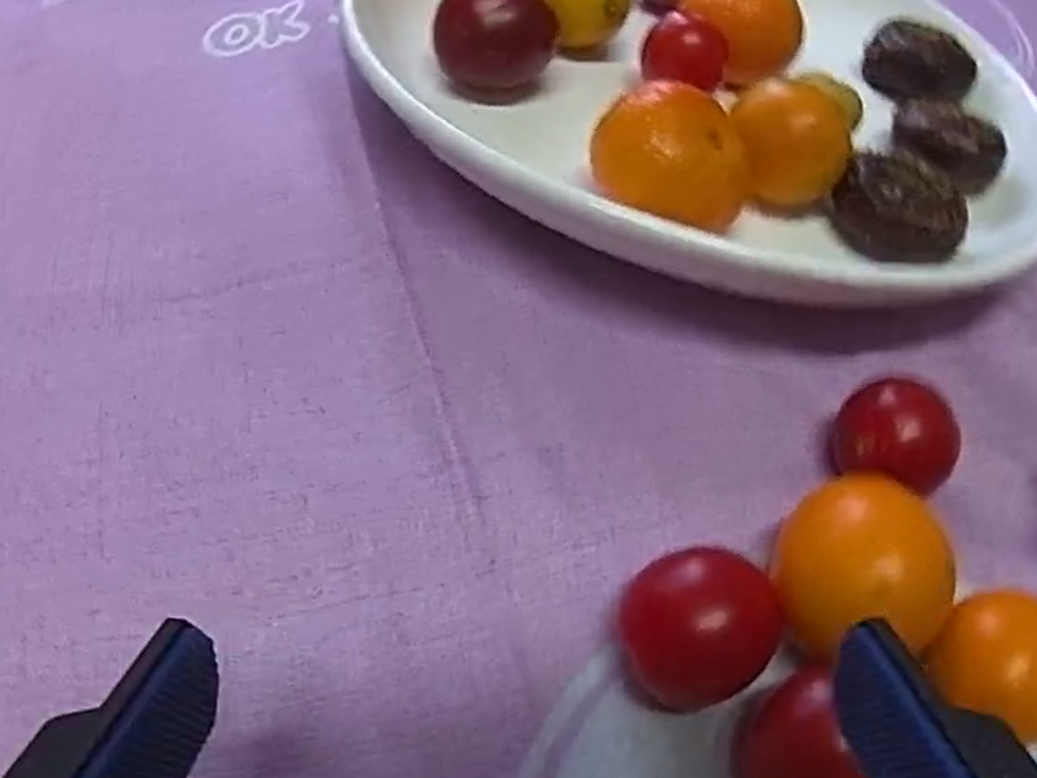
- Please state whether the tomatoe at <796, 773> is down or up from the red tomato at <698, 613> in the image frame.
= down
- Is the red tomato at <698, 613> narrow enough for the jaws at an opening of 0.57 inches?
= No
